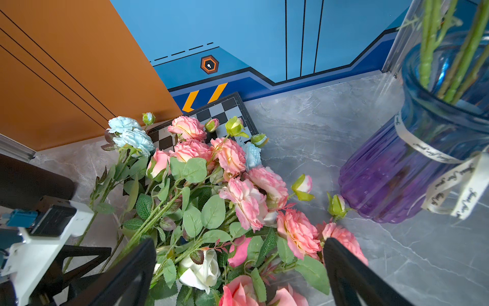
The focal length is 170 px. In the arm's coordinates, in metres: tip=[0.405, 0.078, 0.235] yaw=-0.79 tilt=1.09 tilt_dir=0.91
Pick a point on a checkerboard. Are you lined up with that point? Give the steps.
Checkerboard: pixel (228, 107)
Going straight down, the gripper lands at: (271, 267)
Error right in the picture ≈ -0.075 m
Error up in the picture ≈ 0.316 m
Picture right, in the arm's axes = (cos(yaw), sin(yaw)) = (cos(-0.79), sin(-0.79)) = (0.704, -0.710)
Picture up, in the arm's axes = (-sin(yaw), cos(yaw)) = (0.710, 0.704)
Move = error right * picture right + error up * picture up = -0.075 * (0.704, -0.710) + 0.316 * (0.710, 0.704) = (0.172, 0.276) m
New position = tip + move = (0.405, 0.078) + (0.172, 0.276) = (0.577, 0.354) m
Distance to move = sqrt(0.172^2 + 0.276^2) = 0.325 m
Lined up (within 0.02 m)? 0.325 >= 0.02, so no
